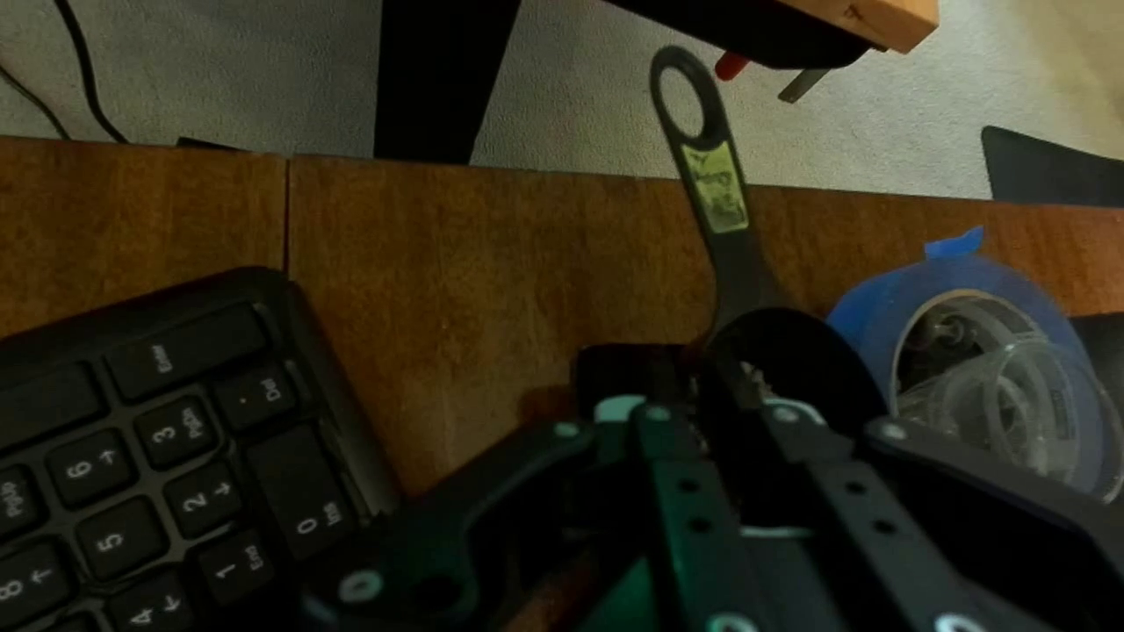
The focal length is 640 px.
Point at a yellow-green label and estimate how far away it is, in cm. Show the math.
Position in the image: (708, 163)
Opposite edges: (706, 151), (730, 231)
Apparent span = sqrt((730 - 706)^2 + (231 - 151)^2) = 84 px
Actual span: about 2.4 cm
Depth = focal length * actual span / apparent span = 640 * 2.4 / 84 = 18.3 cm
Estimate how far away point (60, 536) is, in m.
0.152
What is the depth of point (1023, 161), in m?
1.518
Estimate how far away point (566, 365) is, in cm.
22.5
